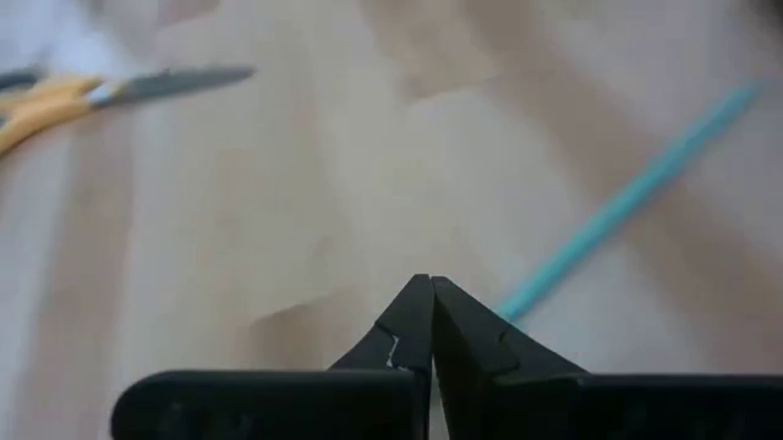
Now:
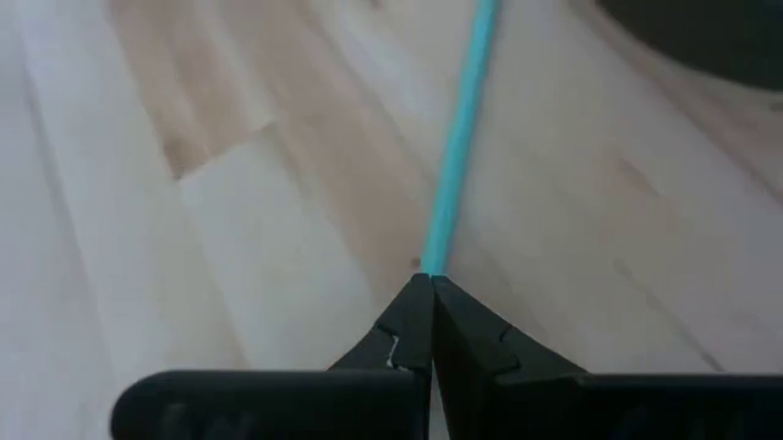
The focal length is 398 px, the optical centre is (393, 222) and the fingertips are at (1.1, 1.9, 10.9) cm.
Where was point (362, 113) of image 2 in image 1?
[592, 80]
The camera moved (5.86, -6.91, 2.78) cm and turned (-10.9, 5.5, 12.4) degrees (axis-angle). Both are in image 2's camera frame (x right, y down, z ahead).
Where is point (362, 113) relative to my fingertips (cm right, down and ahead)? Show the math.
Same point in image 1: (592, 80)
Lens distortion: small
Corrected for the turn = (592, 80) rotated by (10.9, -5.5, -12.4) degrees = (519, -44)
Disparity in x = 519 - 362 = 157 px
Pixels from centre = 519 - 393 = 126 px
Depth = (focal length × move right - pixels from centre × move ahead) / disparity = (398 × 5.86 - 126 × 2.78) / 157 = (2332.28 - 350.28) / 157 = 1982 / 157 = 12.6 cm
Right of the camera = (x - centre x) × depth / focal length = (362 - 393) × 12.6 / 398 = -1.0 cm
Down from the camera = (y - centre y) × depth / focal length = (113 - 222) × 12.6 / 398 = -3.5 cm
Offset = (right, down, depth) - fingertips = (-1.0, -3.5, 12.6) - (1.1, 1.9, 10.9) = (-2.1, -5.4, 1.7) cm
Between the fingers? no
